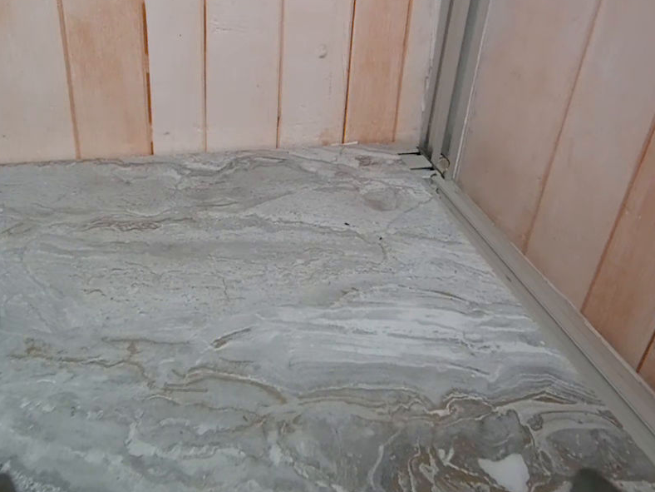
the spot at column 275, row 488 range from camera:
10 inches
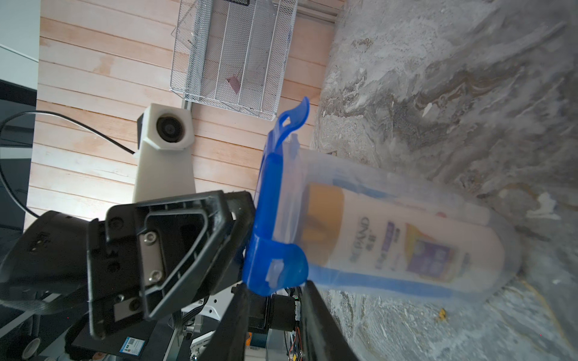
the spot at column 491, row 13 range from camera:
6 inches
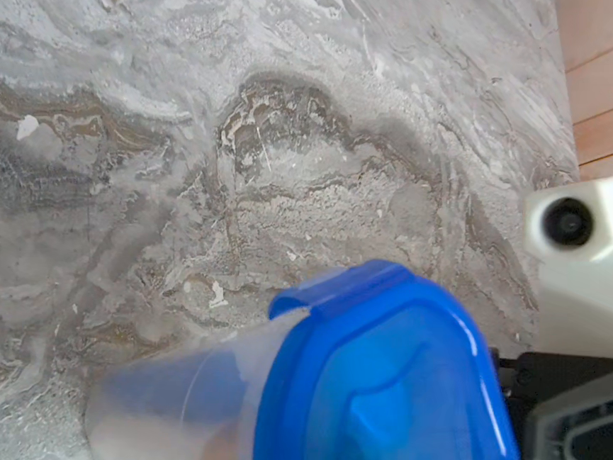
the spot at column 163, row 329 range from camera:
9 inches
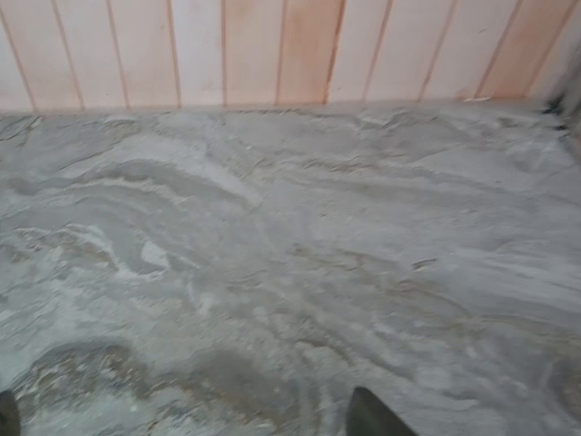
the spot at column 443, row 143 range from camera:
19 inches
